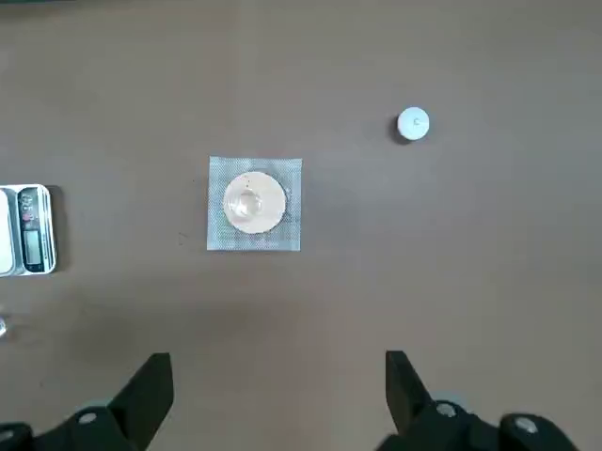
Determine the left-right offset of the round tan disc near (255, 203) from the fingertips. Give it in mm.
Should be 55 mm to the left.

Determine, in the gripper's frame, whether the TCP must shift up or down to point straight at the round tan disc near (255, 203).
Move the gripper up.

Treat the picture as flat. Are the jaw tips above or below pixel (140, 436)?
The jaw tips appear above pixel (140, 436) in the picture.

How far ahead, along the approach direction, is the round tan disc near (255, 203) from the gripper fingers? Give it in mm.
340 mm more.

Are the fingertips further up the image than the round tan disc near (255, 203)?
No.

